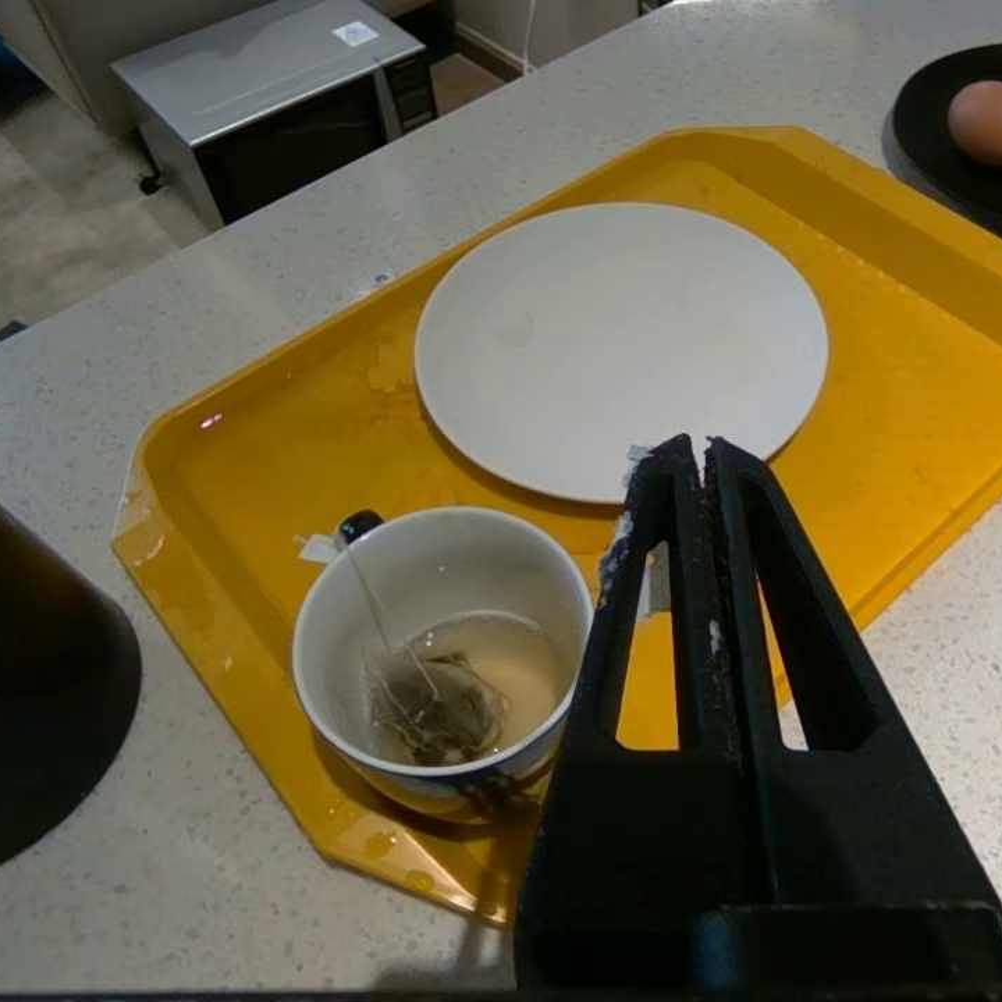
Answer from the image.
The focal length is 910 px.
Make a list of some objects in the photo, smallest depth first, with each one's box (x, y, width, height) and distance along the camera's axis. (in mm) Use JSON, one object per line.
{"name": "white mug", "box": [292, 507, 301, 315], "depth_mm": 308}
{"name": "tea bag", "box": [341, 546, 166, 221], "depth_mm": 315}
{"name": "white plate", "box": [415, 203, 413, 301], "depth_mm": 464}
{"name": "silver microwave oven", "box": [113, 0, 323, 228], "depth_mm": 1589}

